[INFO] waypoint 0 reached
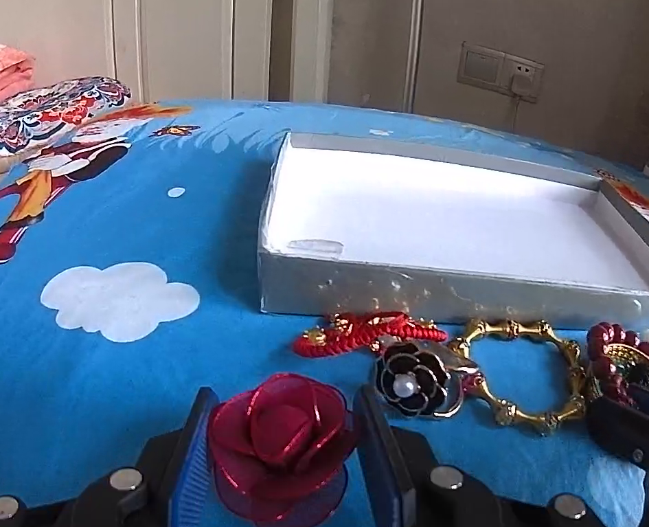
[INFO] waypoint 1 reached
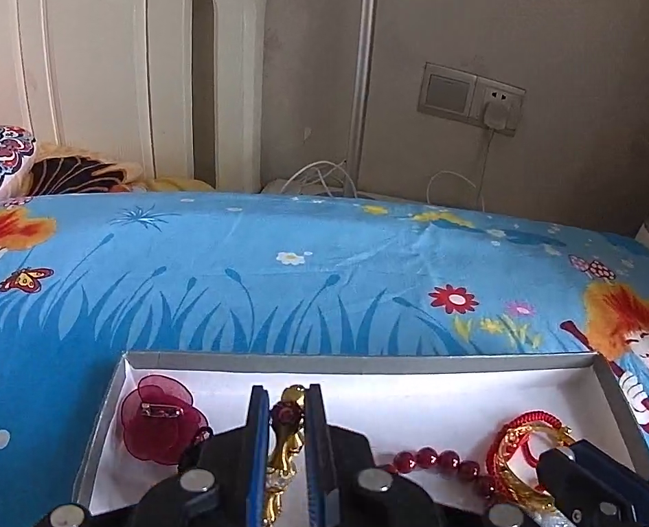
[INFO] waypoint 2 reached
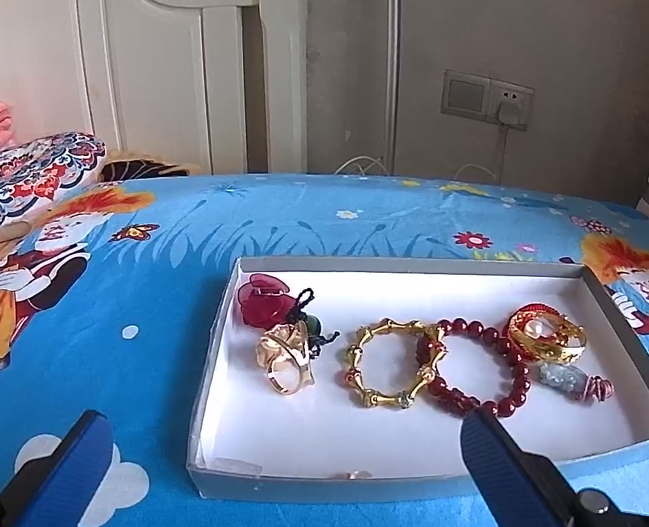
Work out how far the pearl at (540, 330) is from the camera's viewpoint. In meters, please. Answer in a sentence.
Judging by eye, the pearl at (540, 330) is 0.281 m from the camera.
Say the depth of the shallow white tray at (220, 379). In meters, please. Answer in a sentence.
In this image, the depth of the shallow white tray at (220, 379) is roughly 0.230 m.
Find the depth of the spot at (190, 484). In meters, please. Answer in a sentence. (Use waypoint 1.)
The estimated depth of the spot at (190, 484) from the camera is 0.068 m.
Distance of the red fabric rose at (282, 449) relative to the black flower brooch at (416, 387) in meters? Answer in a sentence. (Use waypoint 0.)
The estimated distance from the red fabric rose at (282, 449) to the black flower brooch at (416, 387) is 0.066 m.
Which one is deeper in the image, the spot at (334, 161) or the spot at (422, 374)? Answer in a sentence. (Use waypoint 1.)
Of the spot at (422, 374) and the spot at (334, 161), the one farther from the camera is the spot at (334, 161).
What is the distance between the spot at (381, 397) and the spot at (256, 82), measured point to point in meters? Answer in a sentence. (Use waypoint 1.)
The vector from the spot at (381, 397) to the spot at (256, 82) has a length of 0.579 m.
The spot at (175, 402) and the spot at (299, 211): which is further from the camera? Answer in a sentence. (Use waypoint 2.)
Depth comparison of the spot at (175, 402) and the spot at (299, 211): the farther is the spot at (299, 211).
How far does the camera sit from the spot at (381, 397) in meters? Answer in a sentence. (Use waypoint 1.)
Relative to the camera, the spot at (381, 397) sits at a depth of 0.217 m.
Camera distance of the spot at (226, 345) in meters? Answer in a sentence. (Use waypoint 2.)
The camera sees the spot at (226, 345) at a depth of 0.249 m.
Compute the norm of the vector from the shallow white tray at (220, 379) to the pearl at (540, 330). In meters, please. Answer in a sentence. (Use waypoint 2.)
The distance separating the shallow white tray at (220, 379) and the pearl at (540, 330) is roughly 0.226 m.
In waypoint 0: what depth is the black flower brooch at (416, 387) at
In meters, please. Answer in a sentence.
The distance from the camera to the black flower brooch at (416, 387) is 0.145 m.
